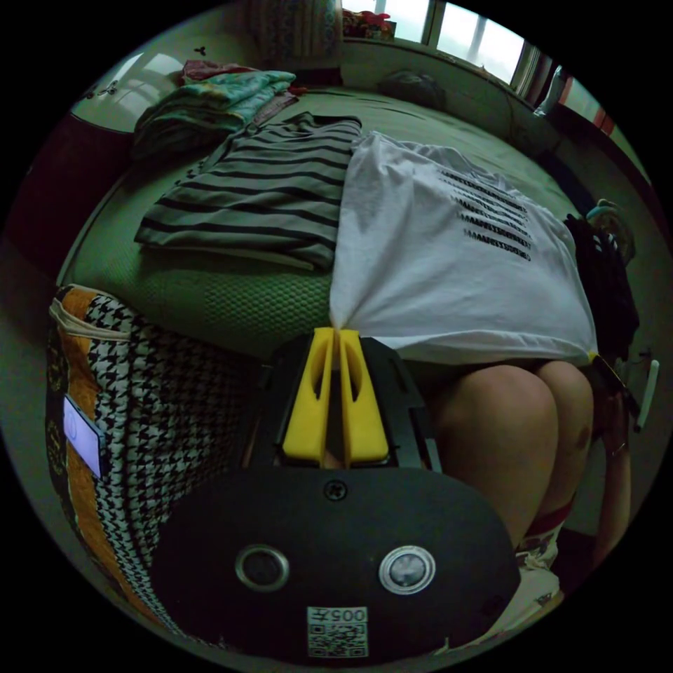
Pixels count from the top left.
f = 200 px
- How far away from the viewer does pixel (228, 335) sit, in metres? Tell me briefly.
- Around 0.244 metres.
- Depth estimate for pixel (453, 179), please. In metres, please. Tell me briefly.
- Roughly 0.269 metres.
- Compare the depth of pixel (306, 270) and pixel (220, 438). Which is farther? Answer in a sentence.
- It's pixel (220, 438).
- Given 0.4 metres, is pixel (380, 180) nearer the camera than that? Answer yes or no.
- Yes
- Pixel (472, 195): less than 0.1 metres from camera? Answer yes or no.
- No
